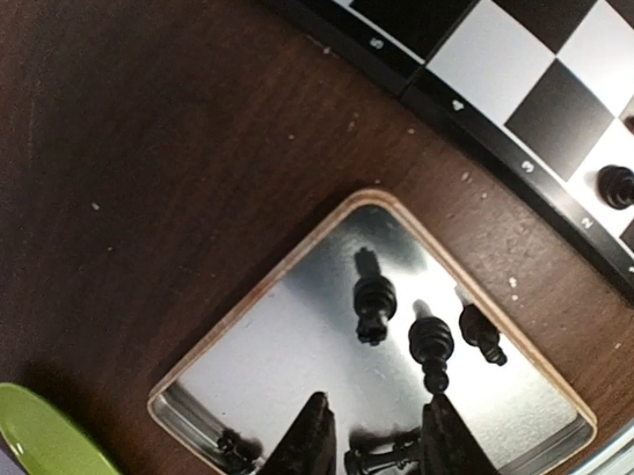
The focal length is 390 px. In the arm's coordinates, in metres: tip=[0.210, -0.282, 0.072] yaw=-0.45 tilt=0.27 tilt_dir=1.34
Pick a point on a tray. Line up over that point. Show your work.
Tray: pixel (284, 349)
Where the gripper would land: (385, 343)
Error right in the picture ≈ -0.045 m
Error up in the picture ≈ -0.021 m
Picture right, in the arm's axes = (cos(yaw), sin(yaw)) = (cos(-0.45), sin(-0.45)) = (0.900, -0.435)
Picture up, in the arm's axes = (-sin(yaw), cos(yaw)) = (0.435, 0.900)
Move = error right × picture right + error up × picture up = -0.045 × (0.900, -0.435) + (-0.021) × (0.435, 0.900) = (-0.050, 0.001) m
Goal = tip + move = (0.210, -0.282) + (-0.050, 0.001) = (0.160, -0.281) m
Distance to move = √((-0.050)² + 0.001²) = 0.050 m
Already lined up (within 0.02 m)? 0.050 ≥ 0.02, so no
